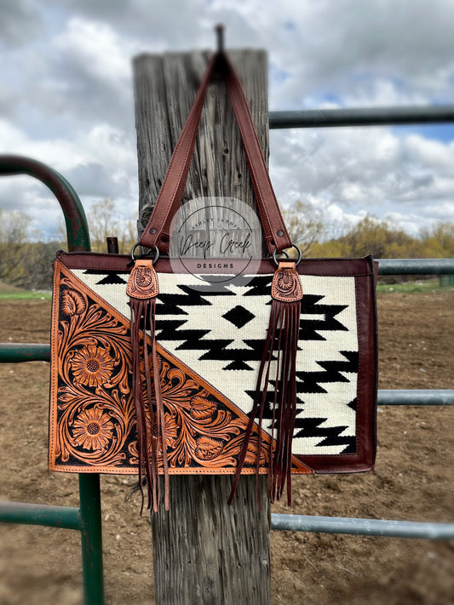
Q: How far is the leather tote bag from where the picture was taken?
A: Approx. 669 mm
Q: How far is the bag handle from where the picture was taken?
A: Approx. 661 mm
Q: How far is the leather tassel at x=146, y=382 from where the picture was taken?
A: Approx. 654 mm
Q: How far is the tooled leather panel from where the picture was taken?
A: Approx. 678 mm
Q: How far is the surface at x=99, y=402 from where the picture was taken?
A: Approx. 679 mm
